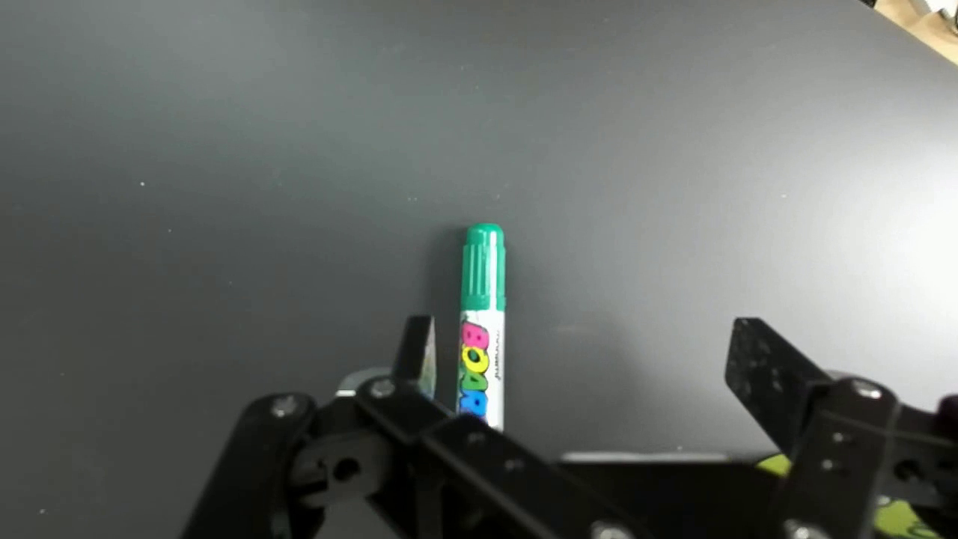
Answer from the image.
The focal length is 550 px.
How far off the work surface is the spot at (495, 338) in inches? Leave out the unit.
0.6
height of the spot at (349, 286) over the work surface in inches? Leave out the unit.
0.0
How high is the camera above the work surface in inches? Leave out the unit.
8.7
